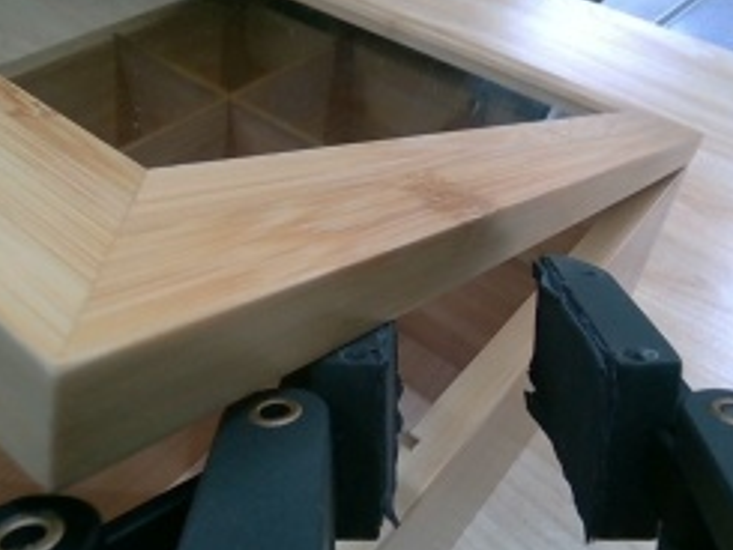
Operator: is the camera less than 49 centimetres away from the spot at pixel <444, 127>
Robot: yes
Operator: What depth does the camera see the spot at pixel <665, 61> at (centimeters)? Round it. Spell it out.
Robot: forty-three centimetres
Operator: Find the distance between the spot at pixel <444, 7> and the camera. Measure in centimeters. Round it. Spell it out.
Robot: forty-eight centimetres
Operator: Find the depth of the spot at pixel <692, 363>. Measure in centimeters. Round it. Spell it out.
Robot: twenty-five centimetres
Operator: Estimate the distance between the camera and the spot at pixel <372, 106>. Measure in centimeters. Round it. Spell it out.
Robot: twenty-nine centimetres
Operator: Please tell me the depth of the spot at pixel <632, 527> as seen from the camera. Measure in centimeters. Round it. Spell it out.
Robot: eight centimetres
